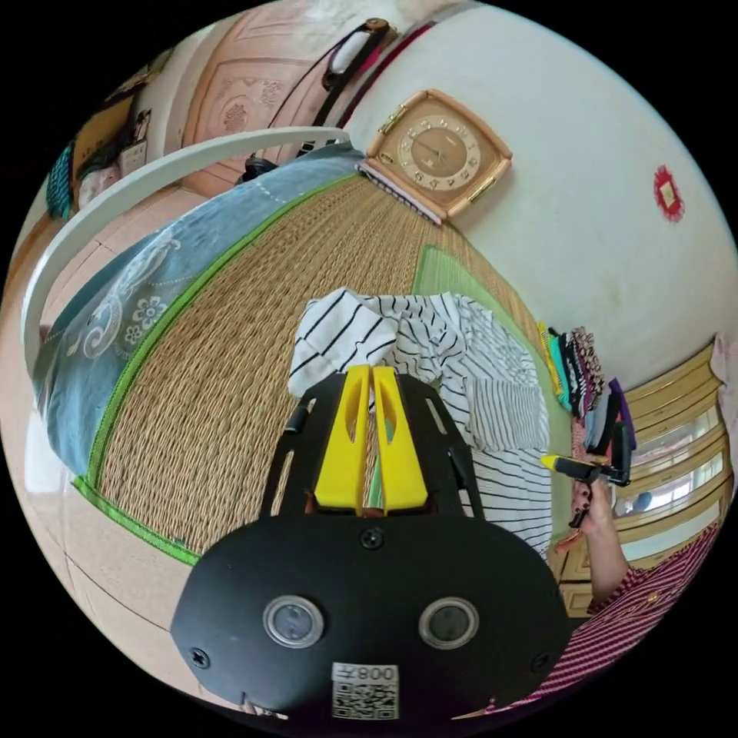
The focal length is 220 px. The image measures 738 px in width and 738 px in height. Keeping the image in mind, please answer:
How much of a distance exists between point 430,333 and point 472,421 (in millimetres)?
172

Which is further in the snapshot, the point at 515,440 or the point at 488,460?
the point at 515,440

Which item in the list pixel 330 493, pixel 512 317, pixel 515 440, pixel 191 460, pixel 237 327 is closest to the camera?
pixel 330 493

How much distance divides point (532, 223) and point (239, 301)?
1.003 metres

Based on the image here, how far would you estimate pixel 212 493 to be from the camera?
147mm

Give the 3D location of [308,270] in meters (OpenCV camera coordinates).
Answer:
(-0.092, -0.152, 0.283)

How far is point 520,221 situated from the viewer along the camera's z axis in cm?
59.2

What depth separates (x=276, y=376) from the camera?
217 mm

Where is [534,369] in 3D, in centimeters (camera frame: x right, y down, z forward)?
(55.6, -2.1, 61.7)

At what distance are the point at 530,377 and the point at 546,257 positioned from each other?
0.569 m

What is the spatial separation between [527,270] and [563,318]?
39.2 cm

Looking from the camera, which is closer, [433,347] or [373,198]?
[433,347]

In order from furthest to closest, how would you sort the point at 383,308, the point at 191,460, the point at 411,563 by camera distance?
the point at 383,308, the point at 191,460, the point at 411,563

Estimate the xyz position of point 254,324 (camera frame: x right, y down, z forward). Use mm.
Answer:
(-134, -58, 220)

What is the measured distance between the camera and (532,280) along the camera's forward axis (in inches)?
30.70

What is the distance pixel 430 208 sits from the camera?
1.923 feet

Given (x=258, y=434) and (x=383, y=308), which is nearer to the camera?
(x=258, y=434)

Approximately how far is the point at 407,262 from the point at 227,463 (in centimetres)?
46.8

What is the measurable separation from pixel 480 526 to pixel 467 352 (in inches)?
15.94

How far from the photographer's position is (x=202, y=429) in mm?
161

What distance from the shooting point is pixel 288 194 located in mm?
309

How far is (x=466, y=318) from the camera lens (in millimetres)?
451

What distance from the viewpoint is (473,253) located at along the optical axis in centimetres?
71.6
